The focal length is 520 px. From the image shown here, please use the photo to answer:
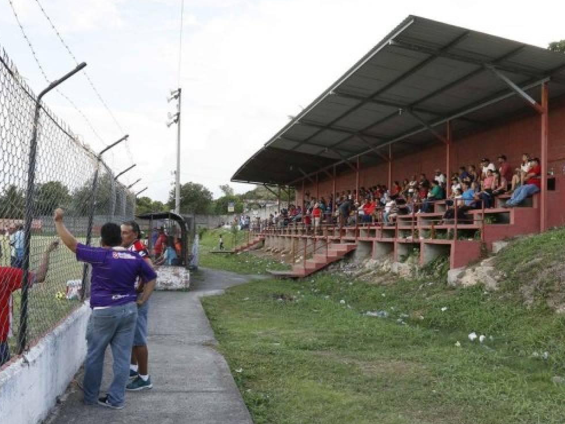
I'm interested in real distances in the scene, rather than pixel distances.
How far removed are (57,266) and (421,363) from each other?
4.22 m

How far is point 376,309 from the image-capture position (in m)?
10.3

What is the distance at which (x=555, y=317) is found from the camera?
695 cm

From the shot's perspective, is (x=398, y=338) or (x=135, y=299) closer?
(x=135, y=299)

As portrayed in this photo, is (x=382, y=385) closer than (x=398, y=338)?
Yes

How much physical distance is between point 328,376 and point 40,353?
291 centimetres

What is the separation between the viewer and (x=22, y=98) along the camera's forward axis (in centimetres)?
349

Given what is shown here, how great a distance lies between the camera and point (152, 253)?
15094 mm

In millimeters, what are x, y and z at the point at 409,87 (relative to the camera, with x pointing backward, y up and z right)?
(-12792, 3016, 3080)

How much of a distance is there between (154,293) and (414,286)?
603cm

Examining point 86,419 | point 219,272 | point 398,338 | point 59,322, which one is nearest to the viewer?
point 86,419

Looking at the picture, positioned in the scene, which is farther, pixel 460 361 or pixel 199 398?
pixel 460 361

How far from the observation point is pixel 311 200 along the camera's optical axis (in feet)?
90.8

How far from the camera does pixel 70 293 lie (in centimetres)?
625

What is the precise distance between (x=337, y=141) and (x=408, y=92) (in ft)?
21.4

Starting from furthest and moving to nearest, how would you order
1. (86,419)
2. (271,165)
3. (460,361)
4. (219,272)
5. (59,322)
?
(271,165)
(219,272)
(460,361)
(59,322)
(86,419)

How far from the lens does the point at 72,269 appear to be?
631 cm

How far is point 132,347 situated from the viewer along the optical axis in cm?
491

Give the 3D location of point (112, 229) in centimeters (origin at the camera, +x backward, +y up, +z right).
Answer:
(-460, -15, -149)

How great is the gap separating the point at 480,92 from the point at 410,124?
3503 mm

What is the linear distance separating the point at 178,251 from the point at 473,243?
8.35 metres

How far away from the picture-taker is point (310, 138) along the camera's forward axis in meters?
19.6

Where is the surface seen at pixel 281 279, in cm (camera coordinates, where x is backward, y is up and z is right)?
(-1615, -208, -4)
